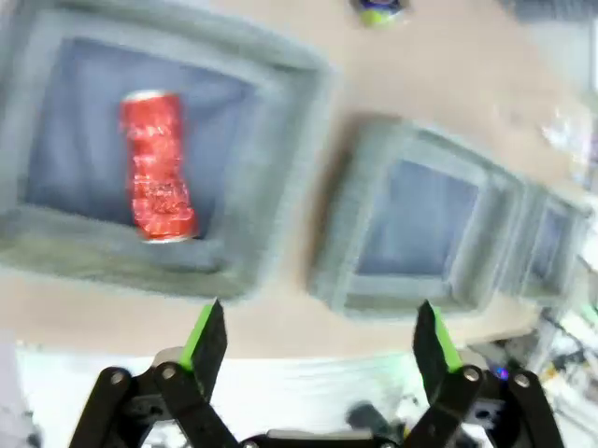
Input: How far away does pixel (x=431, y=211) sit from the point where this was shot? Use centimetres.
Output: About 45.0 cm.
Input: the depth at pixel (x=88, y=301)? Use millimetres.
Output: About 305 mm.
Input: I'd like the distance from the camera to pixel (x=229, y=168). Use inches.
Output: About 12.8 in.
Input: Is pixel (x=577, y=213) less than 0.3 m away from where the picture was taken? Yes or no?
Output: No.
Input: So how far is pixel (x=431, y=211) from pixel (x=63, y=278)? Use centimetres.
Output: About 43.8 cm.
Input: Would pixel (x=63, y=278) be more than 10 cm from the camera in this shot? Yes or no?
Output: Yes.
